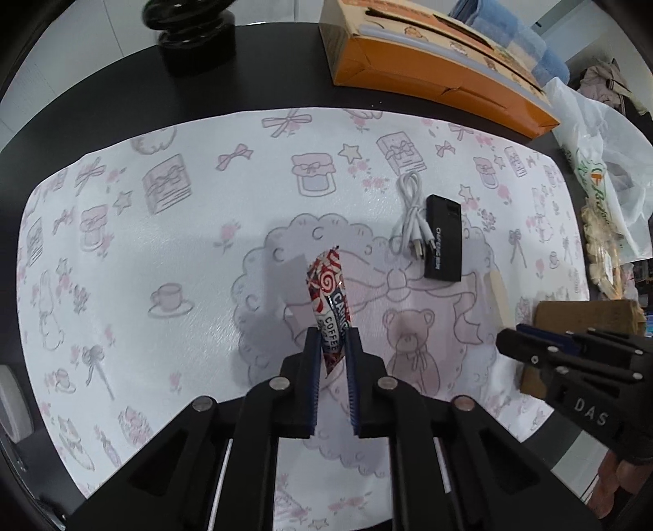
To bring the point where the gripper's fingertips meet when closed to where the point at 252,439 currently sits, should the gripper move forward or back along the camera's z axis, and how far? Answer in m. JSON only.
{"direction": "back", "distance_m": 0.083}

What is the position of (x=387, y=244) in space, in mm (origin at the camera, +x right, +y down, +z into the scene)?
(40, -18, 174)

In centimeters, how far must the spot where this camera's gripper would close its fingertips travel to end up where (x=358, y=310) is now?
3.9

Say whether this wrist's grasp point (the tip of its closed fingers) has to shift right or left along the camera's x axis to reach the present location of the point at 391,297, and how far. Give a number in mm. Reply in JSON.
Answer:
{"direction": "right", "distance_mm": 42}

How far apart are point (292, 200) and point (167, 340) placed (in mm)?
126

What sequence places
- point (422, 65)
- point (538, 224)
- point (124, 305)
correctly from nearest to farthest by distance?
point (124, 305)
point (422, 65)
point (538, 224)

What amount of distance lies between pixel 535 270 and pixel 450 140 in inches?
6.69

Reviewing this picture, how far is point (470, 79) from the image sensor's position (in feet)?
0.534

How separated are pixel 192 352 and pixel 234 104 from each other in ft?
0.626

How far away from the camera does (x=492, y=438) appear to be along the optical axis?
0.044m

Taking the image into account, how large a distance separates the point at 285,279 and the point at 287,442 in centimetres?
11.5

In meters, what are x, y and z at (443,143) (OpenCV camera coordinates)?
(0.107, -0.121, 0.201)

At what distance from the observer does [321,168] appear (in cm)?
17.0

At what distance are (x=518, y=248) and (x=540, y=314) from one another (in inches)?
2.99

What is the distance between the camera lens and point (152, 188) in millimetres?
142

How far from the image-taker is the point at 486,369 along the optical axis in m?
0.183

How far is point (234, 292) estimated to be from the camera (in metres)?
0.148

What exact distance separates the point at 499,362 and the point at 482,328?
0.046 meters

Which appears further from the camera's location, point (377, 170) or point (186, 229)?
point (377, 170)

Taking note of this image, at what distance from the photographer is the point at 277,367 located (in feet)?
0.486

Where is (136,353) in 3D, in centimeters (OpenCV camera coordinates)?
(-13.5, 5.8, 12.7)

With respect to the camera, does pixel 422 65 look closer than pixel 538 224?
Yes

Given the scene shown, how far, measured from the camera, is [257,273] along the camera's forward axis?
153 mm

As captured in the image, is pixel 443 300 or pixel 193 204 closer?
pixel 193 204

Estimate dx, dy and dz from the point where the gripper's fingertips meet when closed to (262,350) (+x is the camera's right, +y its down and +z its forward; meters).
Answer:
(-0.043, 0.016, 0.017)

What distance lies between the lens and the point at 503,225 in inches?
8.09

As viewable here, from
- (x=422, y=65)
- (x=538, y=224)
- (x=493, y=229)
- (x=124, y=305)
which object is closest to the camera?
(x=124, y=305)
